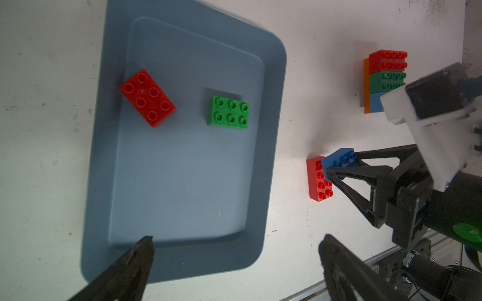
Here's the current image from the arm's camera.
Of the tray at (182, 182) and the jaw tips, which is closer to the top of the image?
The tray at (182, 182).
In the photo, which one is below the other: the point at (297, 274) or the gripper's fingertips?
The point at (297, 274).
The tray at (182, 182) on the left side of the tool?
Yes.
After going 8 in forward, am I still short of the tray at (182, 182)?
No.
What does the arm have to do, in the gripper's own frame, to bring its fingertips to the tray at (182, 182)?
2.8 in to the left, then 1.8 in down, then 4.3 in forward.
